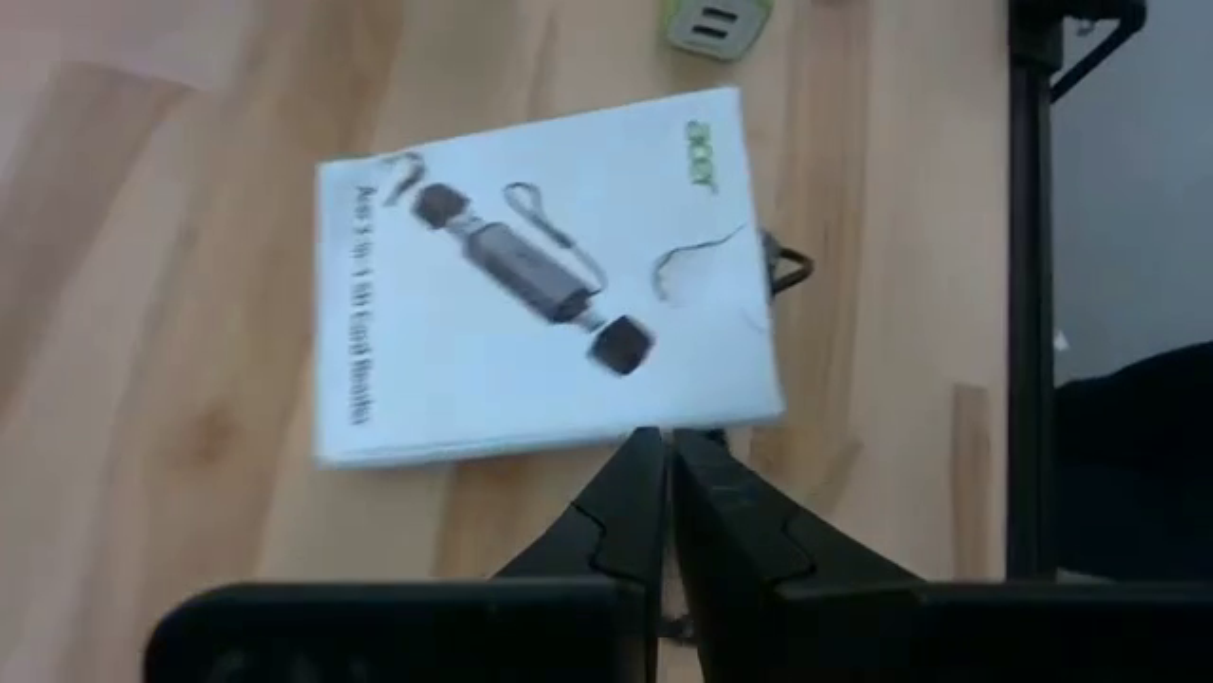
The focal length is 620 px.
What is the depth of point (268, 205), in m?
0.182
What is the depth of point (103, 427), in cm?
16.2
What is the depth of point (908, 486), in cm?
21.6
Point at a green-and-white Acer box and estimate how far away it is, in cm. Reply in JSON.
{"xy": [544, 313], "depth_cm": 15.6}
